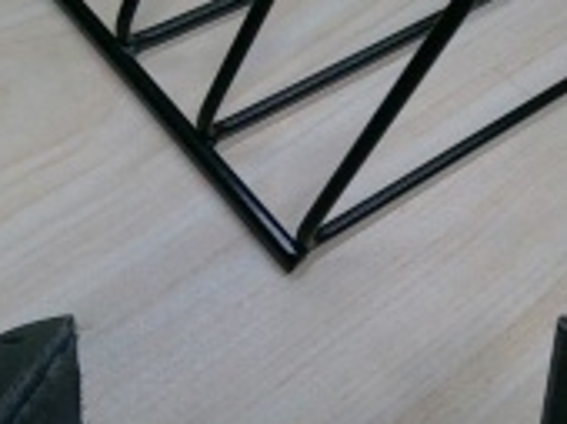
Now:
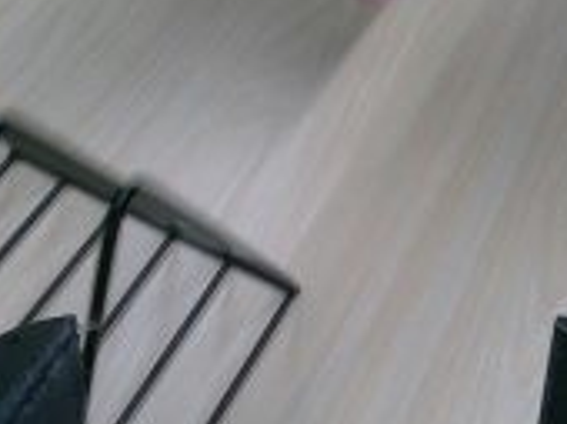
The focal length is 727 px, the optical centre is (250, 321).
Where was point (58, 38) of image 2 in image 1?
out of view
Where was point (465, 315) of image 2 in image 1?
out of view
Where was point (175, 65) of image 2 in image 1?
out of view
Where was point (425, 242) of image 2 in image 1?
out of view
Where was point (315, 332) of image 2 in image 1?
out of view
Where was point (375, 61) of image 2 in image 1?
out of view
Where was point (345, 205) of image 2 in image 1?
out of view
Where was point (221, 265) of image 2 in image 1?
out of view
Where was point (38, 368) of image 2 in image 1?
on the gripper
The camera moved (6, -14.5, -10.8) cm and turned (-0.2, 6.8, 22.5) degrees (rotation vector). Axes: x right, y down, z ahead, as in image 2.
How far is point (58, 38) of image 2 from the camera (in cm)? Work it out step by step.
In image 1: out of view, so can't triangulate
Estimated depth: about 40.6 cm
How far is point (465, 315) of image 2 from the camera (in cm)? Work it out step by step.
In image 1: out of view, so can't triangulate
Estimated depth: about 32.8 cm
